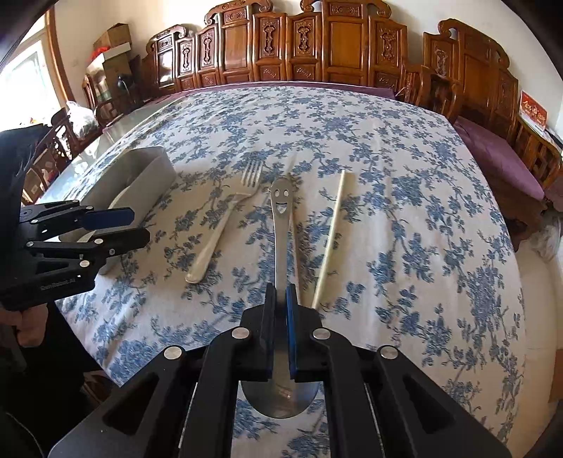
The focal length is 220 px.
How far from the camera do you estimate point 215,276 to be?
20.4cm

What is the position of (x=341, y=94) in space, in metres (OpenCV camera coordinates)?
(0.178, -0.415, 0.513)

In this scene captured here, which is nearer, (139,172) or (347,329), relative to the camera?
(347,329)

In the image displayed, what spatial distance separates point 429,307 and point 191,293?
229 mm

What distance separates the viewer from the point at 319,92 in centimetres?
53.3

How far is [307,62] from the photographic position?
96.3 cm

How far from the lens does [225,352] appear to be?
68 millimetres

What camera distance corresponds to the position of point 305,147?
0.330 metres

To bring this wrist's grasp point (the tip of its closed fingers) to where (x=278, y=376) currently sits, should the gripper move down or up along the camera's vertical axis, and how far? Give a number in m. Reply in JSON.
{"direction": "down", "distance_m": 0.030}

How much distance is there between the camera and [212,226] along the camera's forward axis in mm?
244

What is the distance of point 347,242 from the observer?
214mm

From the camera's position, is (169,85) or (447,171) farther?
(169,85)

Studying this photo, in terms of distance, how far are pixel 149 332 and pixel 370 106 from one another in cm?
63.7

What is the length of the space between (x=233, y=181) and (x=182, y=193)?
0.252 feet

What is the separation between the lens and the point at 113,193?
29.8cm

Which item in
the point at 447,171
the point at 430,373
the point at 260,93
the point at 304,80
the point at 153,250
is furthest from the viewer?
the point at 304,80

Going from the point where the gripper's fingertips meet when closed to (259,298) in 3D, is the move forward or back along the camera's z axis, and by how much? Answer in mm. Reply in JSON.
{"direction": "forward", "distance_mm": 59}

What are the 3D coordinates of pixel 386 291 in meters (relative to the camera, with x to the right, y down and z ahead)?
(0.097, 0.049, 0.178)

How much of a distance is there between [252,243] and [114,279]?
0.606 ft

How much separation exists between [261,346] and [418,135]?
1.604 ft

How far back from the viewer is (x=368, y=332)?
0.520 ft

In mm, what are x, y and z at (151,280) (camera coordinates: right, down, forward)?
(-142, 47, 206)

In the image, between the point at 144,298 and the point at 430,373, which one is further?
the point at 144,298

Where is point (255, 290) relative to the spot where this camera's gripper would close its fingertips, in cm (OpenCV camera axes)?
(-2.3, 1.1, 6.3)

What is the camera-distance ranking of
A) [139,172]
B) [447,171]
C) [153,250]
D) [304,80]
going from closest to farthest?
[153,250]
[447,171]
[139,172]
[304,80]

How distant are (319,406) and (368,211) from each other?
207 mm

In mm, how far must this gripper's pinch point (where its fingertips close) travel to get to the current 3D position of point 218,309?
83
